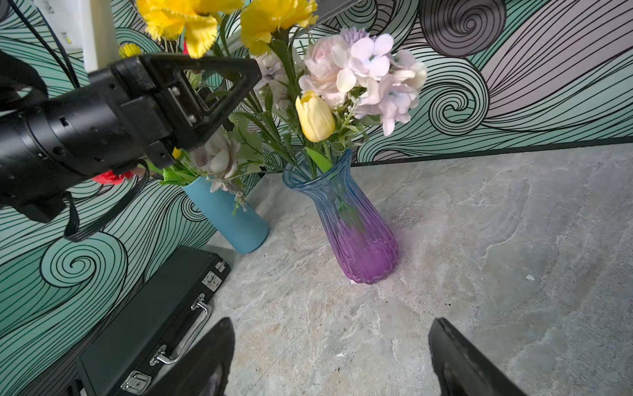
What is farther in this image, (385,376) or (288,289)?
(288,289)

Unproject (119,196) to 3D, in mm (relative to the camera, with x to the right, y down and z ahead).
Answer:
(-516, -4, 649)

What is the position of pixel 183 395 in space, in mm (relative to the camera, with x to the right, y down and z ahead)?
(-36, 51, 67)

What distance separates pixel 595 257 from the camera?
278 millimetres

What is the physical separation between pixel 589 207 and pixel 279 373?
20.32 inches

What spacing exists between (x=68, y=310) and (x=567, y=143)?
3.685 feet

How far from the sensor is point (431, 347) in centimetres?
9.4

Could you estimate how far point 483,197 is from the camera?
412 mm

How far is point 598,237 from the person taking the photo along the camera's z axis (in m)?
0.290

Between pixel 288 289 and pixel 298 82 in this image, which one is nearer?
pixel 298 82

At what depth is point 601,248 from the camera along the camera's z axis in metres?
0.281

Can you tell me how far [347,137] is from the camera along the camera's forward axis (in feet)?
0.820

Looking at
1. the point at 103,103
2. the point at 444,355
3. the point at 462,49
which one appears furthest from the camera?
the point at 462,49

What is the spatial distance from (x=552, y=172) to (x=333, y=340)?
453 millimetres

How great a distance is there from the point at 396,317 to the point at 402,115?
10.68 inches

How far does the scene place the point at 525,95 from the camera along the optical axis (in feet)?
1.357

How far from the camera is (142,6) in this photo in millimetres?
152

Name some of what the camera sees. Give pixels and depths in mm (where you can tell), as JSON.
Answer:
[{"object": "purple glass vase", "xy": [360, 240]}, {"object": "yellow tulip", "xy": [315, 117], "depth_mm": 212}, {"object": "black case", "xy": [150, 317], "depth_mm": 517}]
